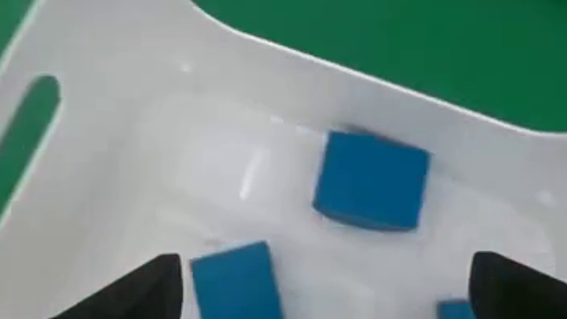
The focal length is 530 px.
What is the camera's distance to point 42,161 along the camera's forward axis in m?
0.172

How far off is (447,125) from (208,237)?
0.101m

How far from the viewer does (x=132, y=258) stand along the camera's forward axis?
20.8 centimetres

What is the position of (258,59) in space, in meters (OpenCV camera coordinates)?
(-0.009, -0.033, 0.178)

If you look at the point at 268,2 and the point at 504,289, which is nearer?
the point at 504,289

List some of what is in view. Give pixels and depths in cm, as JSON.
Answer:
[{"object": "white tray", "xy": [141, 68], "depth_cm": 20.5}]

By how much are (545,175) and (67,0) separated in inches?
6.22

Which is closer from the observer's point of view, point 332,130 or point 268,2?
point 332,130

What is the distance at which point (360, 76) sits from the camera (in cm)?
16.0

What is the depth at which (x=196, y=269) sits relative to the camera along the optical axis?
0.620 ft

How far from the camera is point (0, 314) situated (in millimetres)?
167

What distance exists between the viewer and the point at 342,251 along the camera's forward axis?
0.664 feet

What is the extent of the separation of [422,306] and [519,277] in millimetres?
111

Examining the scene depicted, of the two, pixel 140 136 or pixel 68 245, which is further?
pixel 140 136

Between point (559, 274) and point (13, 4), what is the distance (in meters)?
0.262

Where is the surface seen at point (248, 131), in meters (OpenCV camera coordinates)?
(-0.015, -0.011, 0.219)

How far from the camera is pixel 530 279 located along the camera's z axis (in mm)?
89

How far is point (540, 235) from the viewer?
19.6 centimetres
